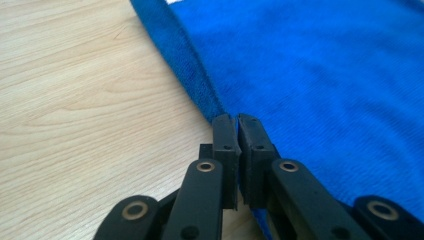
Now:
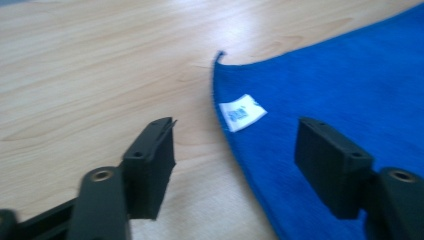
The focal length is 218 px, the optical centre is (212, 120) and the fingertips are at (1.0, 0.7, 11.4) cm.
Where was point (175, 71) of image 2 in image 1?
[112, 30]
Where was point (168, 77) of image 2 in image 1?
[104, 36]
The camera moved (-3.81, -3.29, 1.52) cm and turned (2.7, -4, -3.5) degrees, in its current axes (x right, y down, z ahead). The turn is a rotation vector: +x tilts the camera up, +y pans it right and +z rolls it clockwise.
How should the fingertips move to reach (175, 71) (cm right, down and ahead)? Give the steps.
In image 1: (112, 30)
Lens distortion: small
Corrected for the turn = (112, 30) rotated by (-2.7, 4, 3.5) degrees = (137, 39)
Disparity in x = 137 - 175 = -38 px
Pixels from centre = 137 - 212 = -75 px
Depth = (focal length × move right - pixels from centre × move ahead) / disparity = (218 × (-3.81) - (-75) × 1.52) / (-38) = (-830.58 - (-114)) / (-38) = -716.58 / (-38) = 18.9 cm
Right of the camera = (x - centre x) × depth / focal length = (175 - 212) × 18.9 / 218 = -3.2 cm
Down from the camera = (y - centre y) × depth / focal length = (71 - 120) × 18.9 / 218 = -4.2 cm
From the fingertips = (right, down, depth) - fingertips = (-3.2, -4.2, 18.9) - (1.0, 0.7, 11.4) = (-4.2, -4.9, 7.5) cm
Would closing now pinch that exact spot? no
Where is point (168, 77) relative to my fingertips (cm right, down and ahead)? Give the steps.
In image 1: (104, 36)
Lens distortion: small
Corrected for the turn = (104, 36) rotated by (-2.7, 4, 3.5) degrees = (129, 44)
Disparity in x = 129 - 168 = -39 px
Pixels from centre = 129 - 212 = -83 px
Depth = (focal length × move right - pixels from centre × move ahead) / disparity = (218 × (-3.81) - (-83) × 1.52) / (-39) = (-830.58 - (-126.16)) / (-39) = -704.42 / (-39) = 18.1 cm
Right of the camera = (x - centre x) × depth / focal length = (168 - 212) × 18.1 / 218 = -3.7 cm
Down from the camera = (y - centre y) × depth / focal length = (77 - 120) × 18.1 / 218 = -3.6 cm
From the fingertips = (right, down, depth) - fingertips = (-3.7, -3.6, 18.1) - (1.0, 0.7, 11.4) = (-4.7, -4.3, 6.7) cm
Would closing now pinch that exact spot? no
